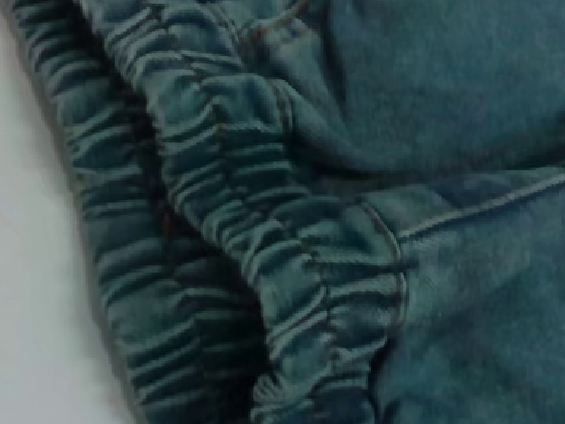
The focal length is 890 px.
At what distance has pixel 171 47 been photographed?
230mm

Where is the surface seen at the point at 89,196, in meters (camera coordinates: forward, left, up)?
(0.218, 0.048, 0.004)

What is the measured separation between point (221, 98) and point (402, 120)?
67 millimetres

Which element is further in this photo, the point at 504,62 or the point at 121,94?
the point at 504,62

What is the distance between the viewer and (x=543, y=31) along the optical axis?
0.337 m

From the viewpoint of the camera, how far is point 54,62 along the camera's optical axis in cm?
22.4

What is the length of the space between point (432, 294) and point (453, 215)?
2.5 cm

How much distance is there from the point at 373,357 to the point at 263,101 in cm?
7.4

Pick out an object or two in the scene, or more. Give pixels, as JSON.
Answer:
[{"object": "gathered elastic band", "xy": [225, 220]}]

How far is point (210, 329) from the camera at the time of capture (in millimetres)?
220

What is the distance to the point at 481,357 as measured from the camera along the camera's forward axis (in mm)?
265

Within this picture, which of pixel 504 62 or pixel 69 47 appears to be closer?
pixel 69 47

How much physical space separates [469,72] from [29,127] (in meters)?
0.149

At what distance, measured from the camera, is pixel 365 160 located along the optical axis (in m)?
0.257

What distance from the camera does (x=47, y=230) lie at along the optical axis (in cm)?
21.3

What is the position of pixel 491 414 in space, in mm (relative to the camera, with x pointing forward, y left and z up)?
(259, -59, -58)

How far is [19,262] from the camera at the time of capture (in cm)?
20.6
